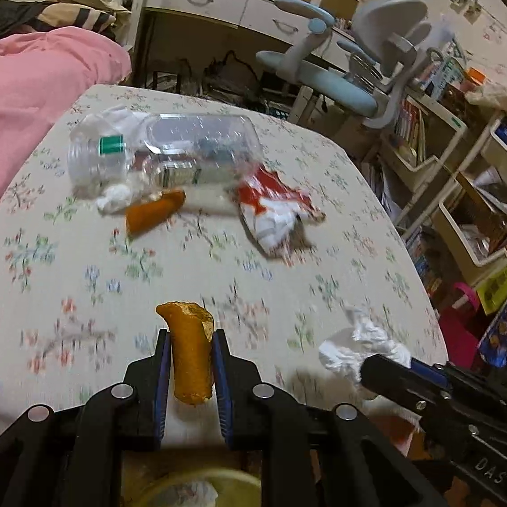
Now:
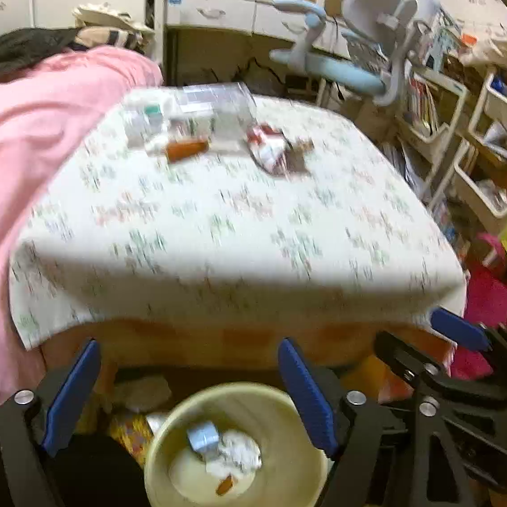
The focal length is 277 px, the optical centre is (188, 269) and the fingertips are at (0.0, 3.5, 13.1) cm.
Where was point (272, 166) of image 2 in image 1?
[272, 248]
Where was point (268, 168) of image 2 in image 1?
[265, 248]
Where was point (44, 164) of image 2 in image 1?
out of view
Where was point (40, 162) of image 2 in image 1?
out of view
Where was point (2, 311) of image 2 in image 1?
out of view
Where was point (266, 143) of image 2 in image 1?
[267, 210]
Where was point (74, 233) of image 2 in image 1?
[2, 382]
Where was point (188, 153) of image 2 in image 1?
[157, 214]
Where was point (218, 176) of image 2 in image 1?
[197, 261]
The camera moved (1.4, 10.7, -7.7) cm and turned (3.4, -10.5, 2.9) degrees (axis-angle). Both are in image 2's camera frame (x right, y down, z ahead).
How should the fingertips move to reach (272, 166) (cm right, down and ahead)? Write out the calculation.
In image 1: (272, 248)
Lens distortion: too large to triangulate
Depth by eye ≈ 28.7 cm
Right of the camera ≈ 9.6 cm
Down from the camera ≈ -11.6 cm
From the fingertips = (right, down, depth) − fingertips = (9.6, -11.6, 28.7) − (0.0, 3.5, 13.1) = (9.6, -15.1, 15.6) cm
If I closed now, would that point be between the fingertips? no
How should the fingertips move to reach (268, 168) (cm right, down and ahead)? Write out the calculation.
In image 1: (265, 248)
Lens distortion: too large to triangulate
Depth by eye ≈ 29.3 cm
Right of the camera ≈ 9.2 cm
Down from the camera ≈ -11.6 cm
From the fingertips = (right, down, depth) − fingertips = (9.2, -11.6, 29.3) − (0.0, 3.5, 13.1) = (9.2, -15.1, 16.2) cm
If I closed now, would that point be between the fingertips? no
